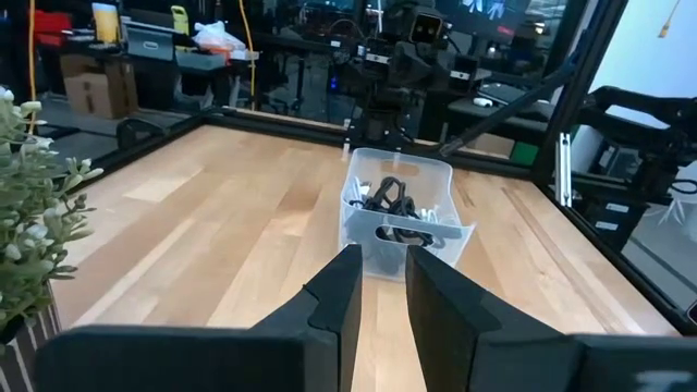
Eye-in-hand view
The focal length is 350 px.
camera-to-surface at (190, 303) distance: 12.8 inches
depth reading for the bin at (359, 222): 14.9 inches
sensor-to-surface at (375, 71) distance: 22.2 inches
